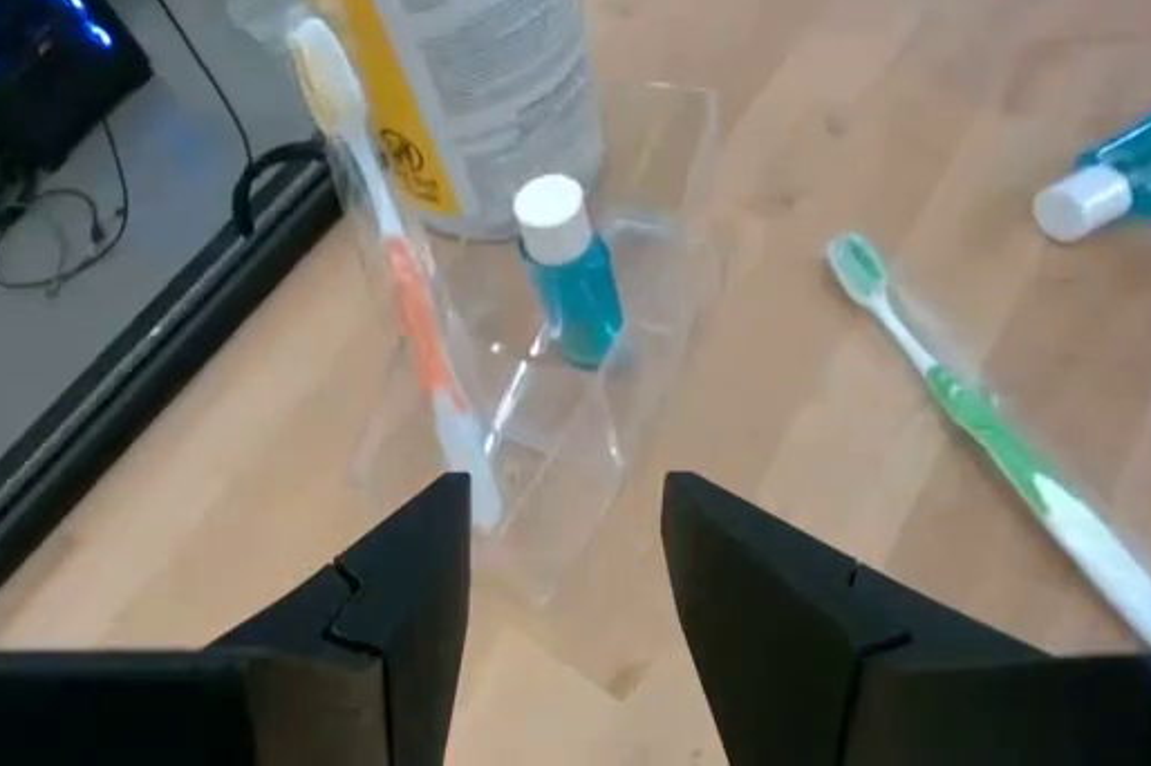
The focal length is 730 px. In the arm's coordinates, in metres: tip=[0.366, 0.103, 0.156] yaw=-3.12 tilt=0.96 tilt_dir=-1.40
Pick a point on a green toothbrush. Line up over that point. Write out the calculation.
Green toothbrush: pixel (999, 446)
Where the gripper would land: (630, 691)
Error right in the image ≈ 0.131 m
Error up in the image ≈ 0.067 m
Image right, in the arm's axes = (cos(yaw), sin(yaw)) = (cos(-3.12), sin(-3.12)) = (-1.000, -0.022)
Image up, in the arm's axes = (-sin(yaw), cos(yaw)) = (0.022, -1.000)
Move = error right × image right + error up × image up = 0.131 × (-1.000, -0.022) + 0.067 × (0.022, -1.000) = (-0.130, -0.070) m
Target = tip + move = (0.366, 0.103) + (-0.130, -0.070) = (0.236, 0.033) m
Length of the move = √((-0.130)² + (-0.070)²) = 0.148 m
Lined up before the move (within 0.02 m)? 0.148 ≥ 0.02, so no
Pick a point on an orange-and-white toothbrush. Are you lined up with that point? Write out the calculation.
Orange-and-white toothbrush: pixel (390, 251)
Where the gripper would land: (630, 691)
Error right in the image ≈ -0.053 m
Error up in the image ≈ 0.104 m
Image right, in the arm's axes = (cos(yaw), sin(yaw)) = (cos(-3.12), sin(-3.12)) = (-1.000, -0.022)
Image up, in the arm's axes = (-sin(yaw), cos(yaw)) = (0.022, -1.000)
Move = error right × image right + error up × image up = -0.053 × (-1.000, -0.022) + 0.104 × (0.022, -1.000) = (0.055, -0.103) m
Target = tip + move = (0.366, 0.103) + (0.055, -0.103) = (0.421, 0.000) m
Length of the move = √(0.055² + (-0.103)²) = 0.117 m
Lined up (within 0.02 m)? 0.117 ≥ 0.02, so no
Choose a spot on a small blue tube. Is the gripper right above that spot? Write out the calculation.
Small blue tube: pixel (572, 296)
Where the gripper would land: (630, 691)
Error right in the image ≈ -0.004 m
Error up in the image ≈ 0.121 m
Image right, in the arm's axes = (cos(yaw), sin(yaw)) = (cos(-3.12), sin(-3.12)) = (-1.000, -0.022)
Image up, in the arm's axes = (-sin(yaw), cos(yaw)) = (0.022, -1.000)
Move = error right × image right + error up × image up = -0.004 × (-1.000, -0.022) + 0.121 × (0.022, -1.000) = (0.007, -0.121) m
Target = tip + move = (0.366, 0.103) + (0.007, -0.121) = (0.373, -0.018) m
Length of the move = √(0.007² + (-0.121)²) = 0.121 m
Lined up (within 0.02 m)? 0.121 ≥ 0.02, so no
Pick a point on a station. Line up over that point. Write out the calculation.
Station: pixel (545, 444)
Where the gripper would land: (630, 691)
Error right in the image ≈ -0.025 m
Error up in the image ≈ 0.094 m
Image right, in the arm's axes = (cos(yaw), sin(yaw)) = (cos(-3.12), sin(-3.12)) = (-1.000, -0.022)
Image up, in the arm's axes = (-sin(yaw), cos(yaw)) = (0.022, -1.000)
Move = error right × image right + error up × image up = -0.025 × (-1.000, -0.022) + 0.094 × (0.022, -1.000) = (0.027, -0.093) m
Target = tip + move = (0.366, 0.103) + (0.027, -0.093) = (0.393, 0.010) m
Length of the move = √(0.027² + (-0.093)²) = 0.097 m
Lined up before the move (within 0.02 m)? 0.097 ≥ 0.02, so no
